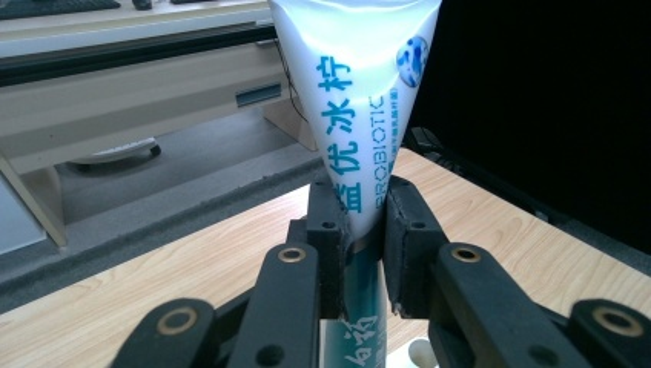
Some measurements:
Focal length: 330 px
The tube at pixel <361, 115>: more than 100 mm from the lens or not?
No.
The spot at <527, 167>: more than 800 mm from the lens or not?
Yes.
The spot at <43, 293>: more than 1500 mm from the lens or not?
No.
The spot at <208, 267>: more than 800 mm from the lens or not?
No.
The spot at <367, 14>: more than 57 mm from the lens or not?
Yes.
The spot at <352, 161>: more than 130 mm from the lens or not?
No.
